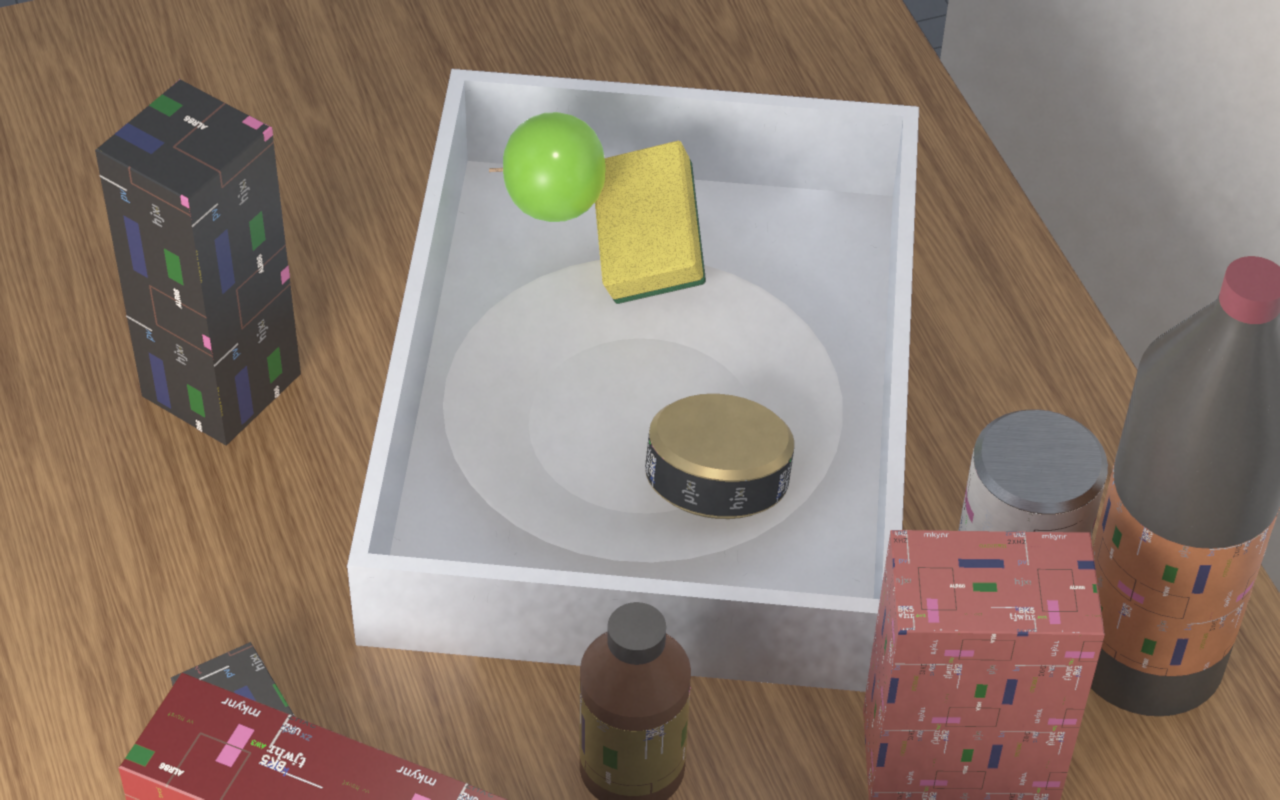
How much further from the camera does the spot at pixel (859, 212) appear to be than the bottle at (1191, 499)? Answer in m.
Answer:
It's 0.4 meters deeper.
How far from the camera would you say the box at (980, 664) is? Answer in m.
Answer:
1.3 meters, roughly.
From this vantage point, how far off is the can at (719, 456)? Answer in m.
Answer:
1.5 meters or so.
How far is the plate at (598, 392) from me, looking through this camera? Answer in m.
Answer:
Around 1.6 meters.
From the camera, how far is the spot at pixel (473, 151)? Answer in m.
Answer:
About 1.7 meters from the camera.
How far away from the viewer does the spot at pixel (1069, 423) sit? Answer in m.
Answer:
1.5 meters from the camera.
